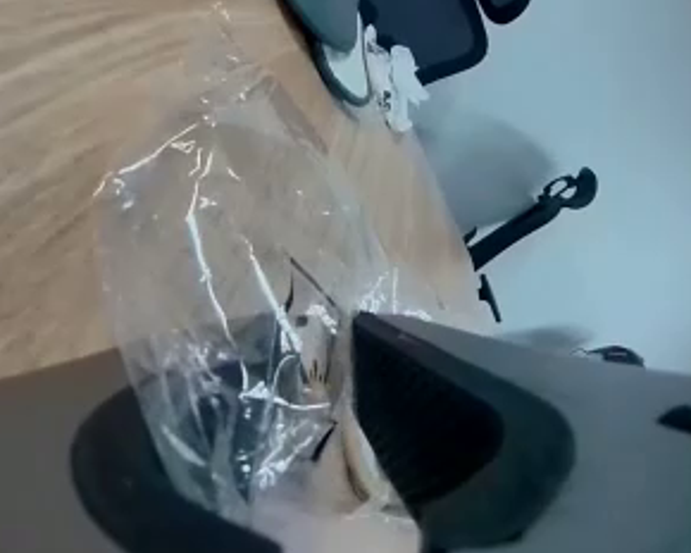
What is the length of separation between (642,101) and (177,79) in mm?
1798

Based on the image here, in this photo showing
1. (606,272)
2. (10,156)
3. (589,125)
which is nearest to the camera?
(10,156)

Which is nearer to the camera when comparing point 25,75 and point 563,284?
point 25,75

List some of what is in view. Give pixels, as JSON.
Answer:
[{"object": "film", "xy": [222, 230]}]

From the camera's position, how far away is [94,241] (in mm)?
82

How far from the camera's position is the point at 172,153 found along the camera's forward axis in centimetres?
11.1

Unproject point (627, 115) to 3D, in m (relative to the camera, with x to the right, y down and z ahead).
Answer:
(1.223, -0.571, 1.237)

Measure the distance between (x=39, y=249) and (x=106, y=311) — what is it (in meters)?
0.024

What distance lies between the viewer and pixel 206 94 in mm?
131

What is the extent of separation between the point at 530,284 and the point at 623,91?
3.450 feet

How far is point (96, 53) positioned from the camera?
3.24 inches

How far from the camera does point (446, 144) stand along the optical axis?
4.711ft

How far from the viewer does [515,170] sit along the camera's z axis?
147.8cm

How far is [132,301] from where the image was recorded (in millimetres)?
97

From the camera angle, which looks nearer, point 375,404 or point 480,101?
point 375,404

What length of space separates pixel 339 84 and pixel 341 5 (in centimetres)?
9.0

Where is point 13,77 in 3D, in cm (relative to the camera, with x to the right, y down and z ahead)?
(-8.5, -4.3, 5.9)

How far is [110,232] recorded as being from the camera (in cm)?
9.1
